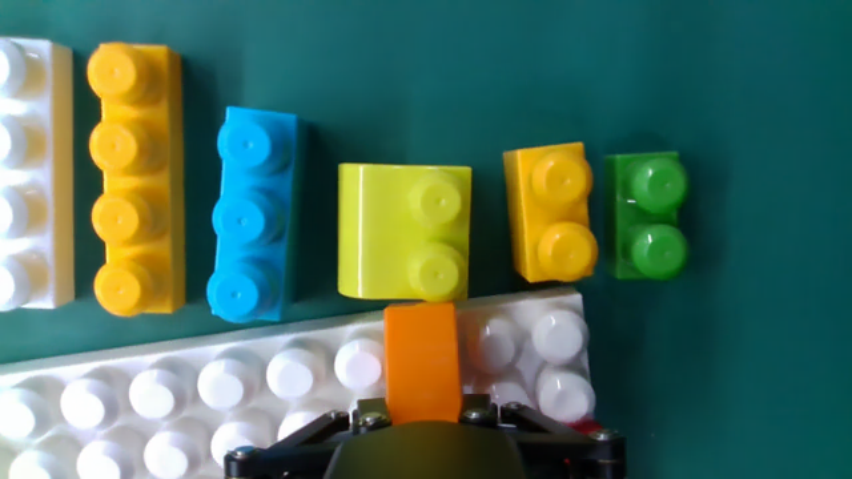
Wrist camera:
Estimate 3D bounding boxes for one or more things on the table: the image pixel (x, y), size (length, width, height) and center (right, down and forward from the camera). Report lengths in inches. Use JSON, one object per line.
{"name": "blue toy brick", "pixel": [254, 212], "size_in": [3.6, 1.3, 2.2], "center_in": [-3.0, -0.5, 11.3]}
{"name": "yellow toy brick", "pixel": [549, 188], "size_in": [2.4, 1.3, 2.2], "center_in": [2.3, -0.5, 11.5]}
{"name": "yellow toy brick", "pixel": [137, 144], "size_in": [4.9, 1.2, 1.5], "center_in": [-5.3, -1.1, 11.5]}
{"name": "yellow toy brick", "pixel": [404, 232], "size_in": [2.4, 2.4, 2.3], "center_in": [-0.4, -0.2, 11.4]}
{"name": "lime green toy brick", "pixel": [646, 193], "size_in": [2.5, 1.2, 1.5], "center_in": [4.3, -0.5, 12.0]}

